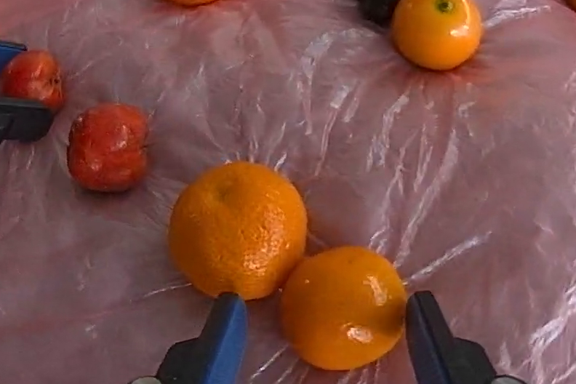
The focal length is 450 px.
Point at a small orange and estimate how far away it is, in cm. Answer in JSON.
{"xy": [344, 301], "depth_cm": 11.6}
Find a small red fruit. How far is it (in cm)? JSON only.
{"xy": [105, 140], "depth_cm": 14.3}
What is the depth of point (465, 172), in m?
0.15
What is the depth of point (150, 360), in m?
0.12
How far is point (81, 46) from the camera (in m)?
0.18
